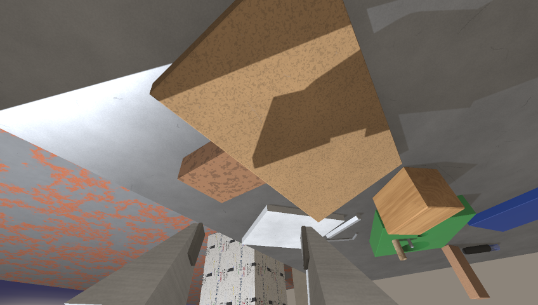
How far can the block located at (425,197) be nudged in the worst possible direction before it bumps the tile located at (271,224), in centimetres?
4.8 cm.

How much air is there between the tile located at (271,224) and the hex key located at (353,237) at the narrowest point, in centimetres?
0.5 cm.

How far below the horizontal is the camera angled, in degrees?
42 deg.

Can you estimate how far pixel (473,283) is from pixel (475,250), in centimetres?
7.8 cm.

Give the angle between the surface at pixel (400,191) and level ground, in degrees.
90 deg.

